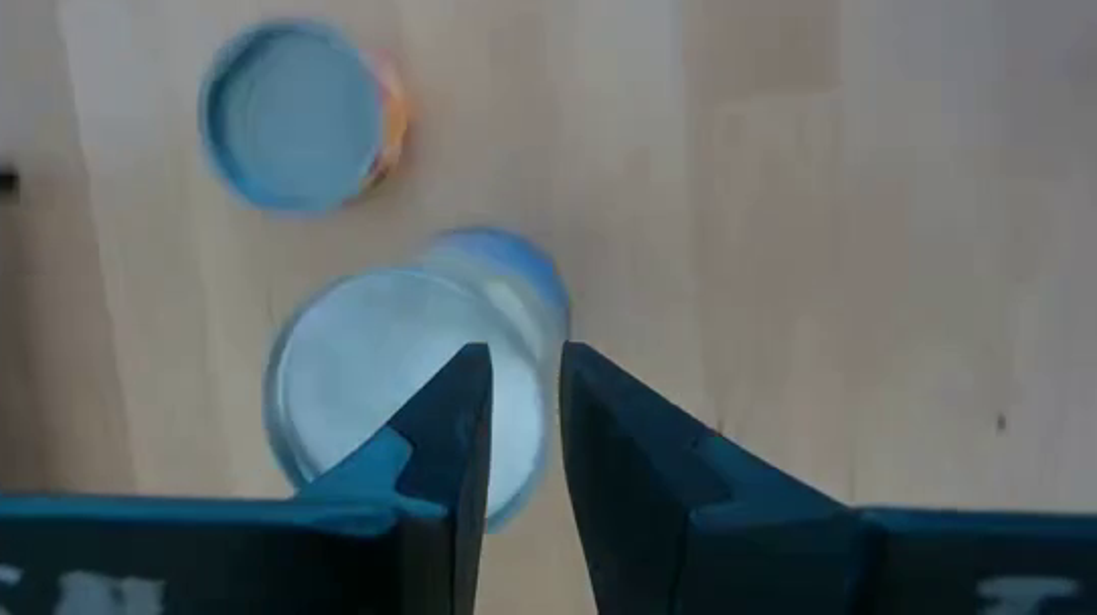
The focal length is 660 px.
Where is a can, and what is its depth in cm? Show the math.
Position in the image: (304, 108)
Edge pixels: (199, 115), (409, 115)
Span in the image = 409 - 199 = 210 px
Actual span ~ 7.0 cm
Depth = focal length * actual span / span in the image = 660 * 7.0 / 210 = 22.0 cm
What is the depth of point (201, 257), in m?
0.26
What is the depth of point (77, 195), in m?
0.27
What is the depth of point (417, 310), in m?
0.15
